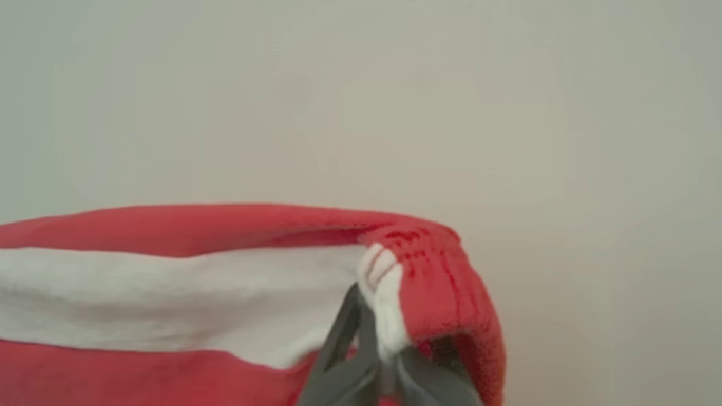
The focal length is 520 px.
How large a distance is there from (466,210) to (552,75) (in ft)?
0.221

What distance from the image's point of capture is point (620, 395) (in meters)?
0.217

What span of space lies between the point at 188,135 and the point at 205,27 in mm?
61

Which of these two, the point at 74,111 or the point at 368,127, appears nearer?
the point at 368,127

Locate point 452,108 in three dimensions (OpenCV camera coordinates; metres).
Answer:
(0.040, -0.041, 0.229)

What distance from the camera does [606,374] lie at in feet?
0.717

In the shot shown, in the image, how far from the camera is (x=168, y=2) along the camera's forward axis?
30.1 centimetres

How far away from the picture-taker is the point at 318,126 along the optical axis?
0.269 metres

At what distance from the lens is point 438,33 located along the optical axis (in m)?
0.225

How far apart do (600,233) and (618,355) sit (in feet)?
0.189

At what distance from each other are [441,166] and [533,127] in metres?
0.045

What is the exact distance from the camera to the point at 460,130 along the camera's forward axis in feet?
0.753

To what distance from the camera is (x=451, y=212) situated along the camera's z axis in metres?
0.241

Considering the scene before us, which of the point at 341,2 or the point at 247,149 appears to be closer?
the point at 341,2

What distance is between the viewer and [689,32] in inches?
6.98

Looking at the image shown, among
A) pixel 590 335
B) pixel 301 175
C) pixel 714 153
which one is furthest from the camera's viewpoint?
pixel 301 175

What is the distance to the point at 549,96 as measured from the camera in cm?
20.7

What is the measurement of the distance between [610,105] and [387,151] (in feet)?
0.327

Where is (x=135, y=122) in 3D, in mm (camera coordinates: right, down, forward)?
(-137, -48, 342)

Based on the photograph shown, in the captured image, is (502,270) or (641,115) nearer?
(641,115)

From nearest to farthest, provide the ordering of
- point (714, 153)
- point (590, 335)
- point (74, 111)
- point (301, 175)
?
1. point (714, 153)
2. point (590, 335)
3. point (301, 175)
4. point (74, 111)

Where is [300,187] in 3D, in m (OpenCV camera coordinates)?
(-0.032, -0.008, 0.284)
